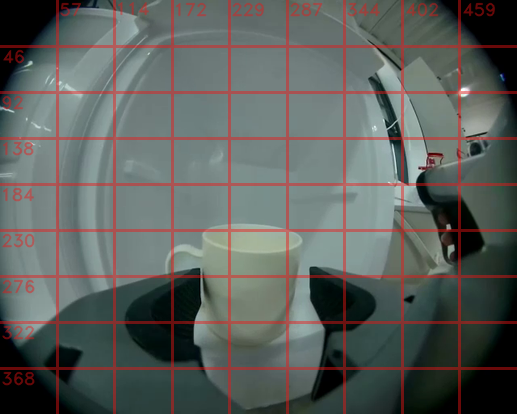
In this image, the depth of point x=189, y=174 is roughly 0.210m.
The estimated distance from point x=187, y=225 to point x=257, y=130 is 0.218m.
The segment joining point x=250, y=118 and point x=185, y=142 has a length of 0.135m.
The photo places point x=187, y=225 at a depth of 0.211m.
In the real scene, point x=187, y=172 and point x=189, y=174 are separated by 0.005m, point to point.
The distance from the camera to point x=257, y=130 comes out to 0.200m.
